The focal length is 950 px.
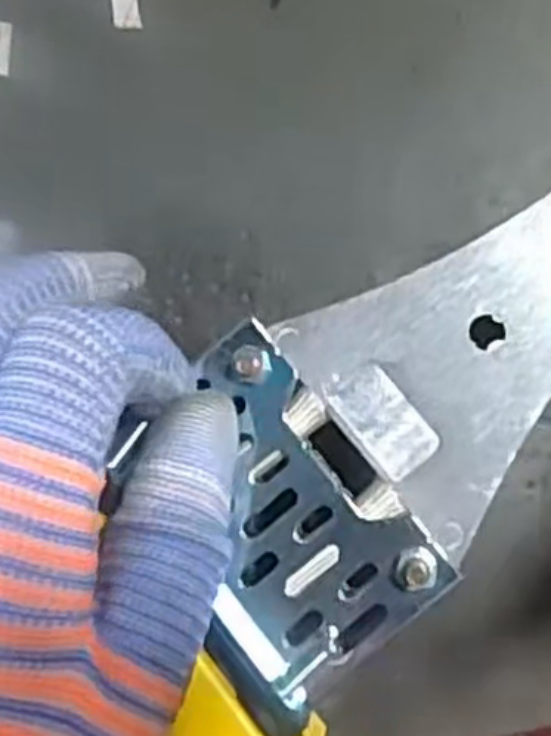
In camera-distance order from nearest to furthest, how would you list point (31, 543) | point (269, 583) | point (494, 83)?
point (31, 543), point (269, 583), point (494, 83)

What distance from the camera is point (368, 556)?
21.9 cm

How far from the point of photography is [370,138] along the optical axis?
0.249 meters

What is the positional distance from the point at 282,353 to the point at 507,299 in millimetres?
54

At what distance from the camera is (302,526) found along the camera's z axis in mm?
220

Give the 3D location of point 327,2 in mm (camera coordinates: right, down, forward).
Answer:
(14, -101, 252)

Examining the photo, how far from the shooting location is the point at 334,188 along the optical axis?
249 mm

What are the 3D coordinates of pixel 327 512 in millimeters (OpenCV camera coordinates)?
(12, 32, 220)

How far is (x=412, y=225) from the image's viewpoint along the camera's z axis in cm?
24.4

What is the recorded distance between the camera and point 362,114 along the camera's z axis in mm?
249

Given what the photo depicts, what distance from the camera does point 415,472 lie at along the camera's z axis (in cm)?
21.8

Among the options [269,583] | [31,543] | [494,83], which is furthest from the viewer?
[494,83]

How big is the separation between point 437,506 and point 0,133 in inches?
6.07

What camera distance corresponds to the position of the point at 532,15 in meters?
0.244

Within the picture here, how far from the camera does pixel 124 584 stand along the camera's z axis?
189 mm

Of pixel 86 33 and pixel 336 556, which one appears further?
pixel 86 33

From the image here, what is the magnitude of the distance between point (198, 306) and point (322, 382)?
0.047m

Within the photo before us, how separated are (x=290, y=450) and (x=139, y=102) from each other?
0.345 ft

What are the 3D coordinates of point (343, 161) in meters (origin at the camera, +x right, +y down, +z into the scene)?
(0.018, -0.055, 0.249)

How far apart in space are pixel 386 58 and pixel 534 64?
40mm

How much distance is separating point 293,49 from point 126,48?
0.151 ft

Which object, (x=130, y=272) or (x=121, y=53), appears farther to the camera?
(x=121, y=53)

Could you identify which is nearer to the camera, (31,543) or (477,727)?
(31,543)
